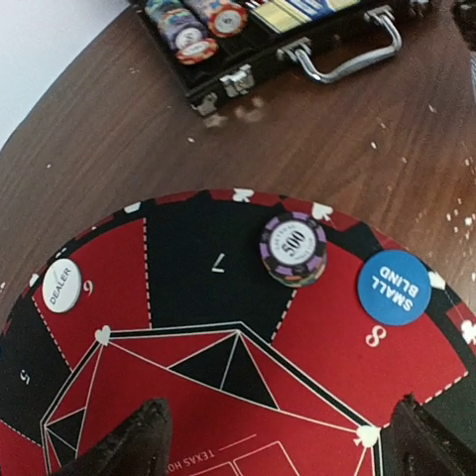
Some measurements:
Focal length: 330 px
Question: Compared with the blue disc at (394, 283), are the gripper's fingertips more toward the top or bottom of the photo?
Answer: bottom

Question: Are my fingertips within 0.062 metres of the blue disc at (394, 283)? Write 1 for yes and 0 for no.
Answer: 0

